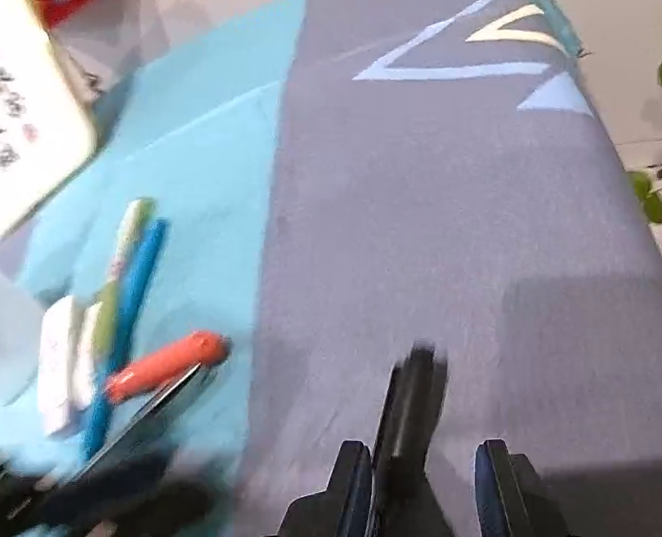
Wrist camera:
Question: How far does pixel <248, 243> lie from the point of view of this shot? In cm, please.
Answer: Estimated at 23.6 cm.

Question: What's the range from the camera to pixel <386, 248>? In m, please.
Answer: About 0.196 m from the camera.

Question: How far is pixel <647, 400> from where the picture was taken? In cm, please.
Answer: 12.0 cm.

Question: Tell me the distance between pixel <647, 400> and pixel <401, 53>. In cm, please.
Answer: ~23.3 cm

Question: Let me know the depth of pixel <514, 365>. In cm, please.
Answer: It's roughly 14.6 cm from the lens.

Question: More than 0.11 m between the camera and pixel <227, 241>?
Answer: yep

